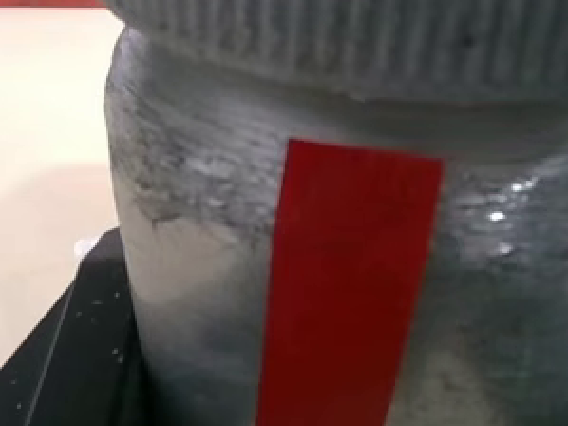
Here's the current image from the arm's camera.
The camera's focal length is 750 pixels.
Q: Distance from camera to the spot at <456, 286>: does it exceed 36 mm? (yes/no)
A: yes
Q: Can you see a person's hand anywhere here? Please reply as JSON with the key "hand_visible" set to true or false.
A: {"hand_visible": false}
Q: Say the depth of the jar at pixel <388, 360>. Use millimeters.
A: 57
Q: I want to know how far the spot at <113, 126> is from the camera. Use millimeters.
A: 62
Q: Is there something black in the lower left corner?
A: Yes, a black object is visible in the lower left corner.
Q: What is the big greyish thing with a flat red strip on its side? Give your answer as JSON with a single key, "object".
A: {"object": "a jar-like container with a ribbed lid"}
